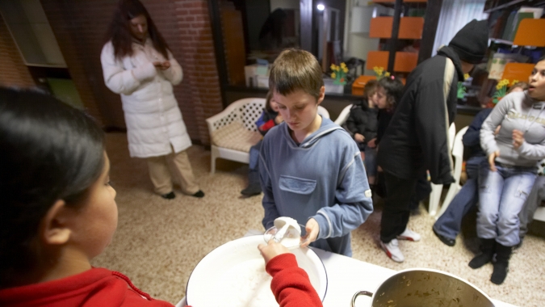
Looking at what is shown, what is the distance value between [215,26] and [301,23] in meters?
0.87

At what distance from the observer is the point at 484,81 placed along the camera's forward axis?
2.14 metres

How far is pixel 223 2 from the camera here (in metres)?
2.73

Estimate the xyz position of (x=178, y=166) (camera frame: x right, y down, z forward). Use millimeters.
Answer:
(-808, 107, 2275)

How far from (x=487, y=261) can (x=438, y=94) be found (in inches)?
45.2

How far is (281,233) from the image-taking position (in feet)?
2.15

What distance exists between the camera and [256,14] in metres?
2.90

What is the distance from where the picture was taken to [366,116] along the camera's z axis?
212 centimetres

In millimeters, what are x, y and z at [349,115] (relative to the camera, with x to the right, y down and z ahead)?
(639, -313, 2217)

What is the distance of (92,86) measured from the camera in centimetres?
366

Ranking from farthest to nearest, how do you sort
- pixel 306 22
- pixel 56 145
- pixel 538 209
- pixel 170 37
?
pixel 170 37, pixel 306 22, pixel 538 209, pixel 56 145

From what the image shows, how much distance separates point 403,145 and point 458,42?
543 millimetres

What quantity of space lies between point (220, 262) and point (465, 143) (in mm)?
1869

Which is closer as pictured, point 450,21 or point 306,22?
point 450,21

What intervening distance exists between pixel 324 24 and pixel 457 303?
255cm

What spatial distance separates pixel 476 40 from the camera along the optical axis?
4.05 feet

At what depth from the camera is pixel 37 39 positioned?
2.68 metres

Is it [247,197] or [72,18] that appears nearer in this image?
[247,197]

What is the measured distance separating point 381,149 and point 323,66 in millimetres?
1467

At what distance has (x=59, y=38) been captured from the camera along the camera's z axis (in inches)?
127

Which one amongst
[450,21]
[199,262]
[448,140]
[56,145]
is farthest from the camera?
[450,21]

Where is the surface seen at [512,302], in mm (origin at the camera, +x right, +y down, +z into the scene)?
(1263, 784, 1400)

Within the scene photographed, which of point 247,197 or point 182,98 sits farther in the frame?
point 182,98
